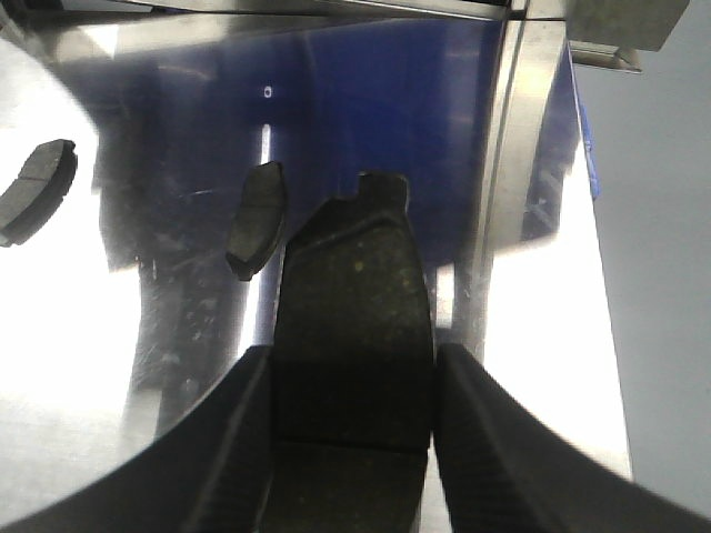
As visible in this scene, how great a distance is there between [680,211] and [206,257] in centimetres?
121.5

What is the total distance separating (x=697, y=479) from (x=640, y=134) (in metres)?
0.800

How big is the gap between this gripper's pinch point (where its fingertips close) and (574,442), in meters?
0.269

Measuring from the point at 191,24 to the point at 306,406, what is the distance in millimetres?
593

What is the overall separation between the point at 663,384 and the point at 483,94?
0.871 m

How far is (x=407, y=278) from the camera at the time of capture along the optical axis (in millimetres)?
112

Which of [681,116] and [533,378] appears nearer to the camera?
[533,378]

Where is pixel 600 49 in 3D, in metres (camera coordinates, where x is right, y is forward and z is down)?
(0.308, 0.696, -0.250)

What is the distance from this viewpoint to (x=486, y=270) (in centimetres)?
40.6

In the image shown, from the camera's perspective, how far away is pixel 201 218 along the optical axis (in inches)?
17.49

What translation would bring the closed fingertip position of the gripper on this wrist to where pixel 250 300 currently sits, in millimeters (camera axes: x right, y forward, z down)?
(-77, 279, 9)

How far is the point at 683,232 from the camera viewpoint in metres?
1.248

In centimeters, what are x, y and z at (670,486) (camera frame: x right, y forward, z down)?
(47.7, 83.6, 36.5)

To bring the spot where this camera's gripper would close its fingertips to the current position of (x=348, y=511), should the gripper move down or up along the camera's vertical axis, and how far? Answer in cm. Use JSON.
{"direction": "down", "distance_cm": 2.6}

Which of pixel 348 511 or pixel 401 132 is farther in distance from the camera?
pixel 401 132

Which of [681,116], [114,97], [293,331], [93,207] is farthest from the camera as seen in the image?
[681,116]

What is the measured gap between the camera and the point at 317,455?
0.112m

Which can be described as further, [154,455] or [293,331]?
[293,331]

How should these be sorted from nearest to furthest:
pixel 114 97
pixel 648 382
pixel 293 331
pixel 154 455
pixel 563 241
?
pixel 154 455
pixel 293 331
pixel 563 241
pixel 114 97
pixel 648 382

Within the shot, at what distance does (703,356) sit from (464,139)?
887 mm

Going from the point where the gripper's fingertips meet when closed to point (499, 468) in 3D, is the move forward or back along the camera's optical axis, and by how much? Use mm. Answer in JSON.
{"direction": "back", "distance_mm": 42}

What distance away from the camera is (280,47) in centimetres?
57.8

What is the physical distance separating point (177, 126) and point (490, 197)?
291mm

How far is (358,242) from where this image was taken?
4.56 inches

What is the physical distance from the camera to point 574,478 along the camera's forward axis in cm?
7.1

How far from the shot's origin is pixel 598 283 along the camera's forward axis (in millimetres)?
395

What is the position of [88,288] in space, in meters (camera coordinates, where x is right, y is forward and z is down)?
(-0.199, 0.409, 0.030)
